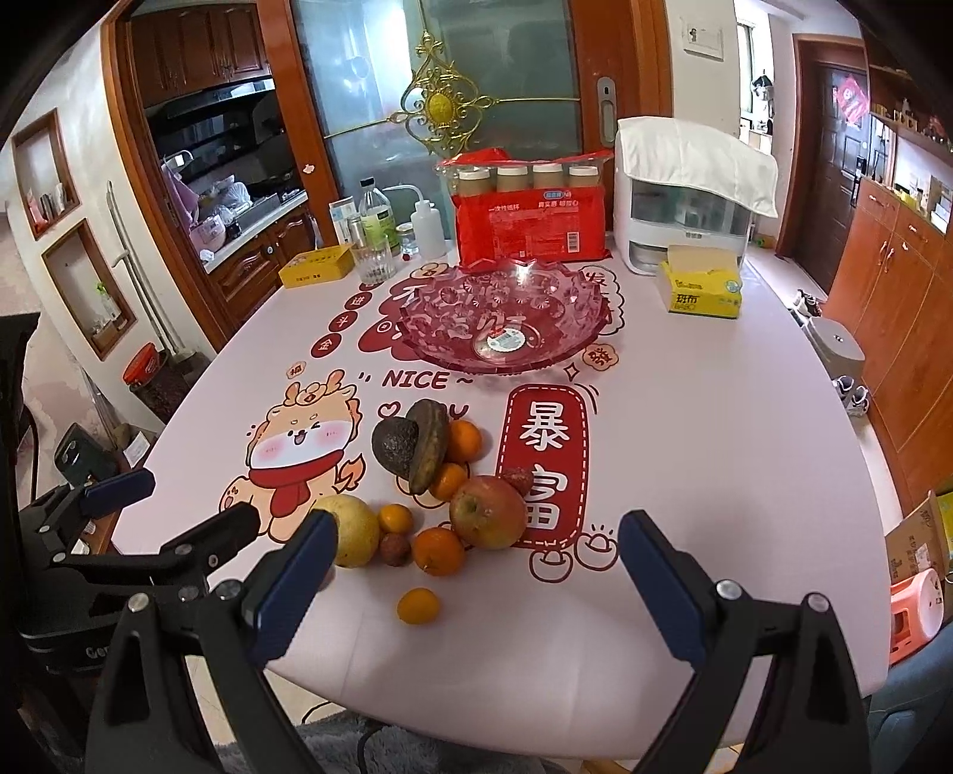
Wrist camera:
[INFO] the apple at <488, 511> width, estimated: 2.6 inches
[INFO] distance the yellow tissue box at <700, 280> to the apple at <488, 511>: 19.4 inches
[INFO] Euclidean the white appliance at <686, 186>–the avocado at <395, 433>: 21.9 inches
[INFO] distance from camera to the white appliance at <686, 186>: 16.5 inches
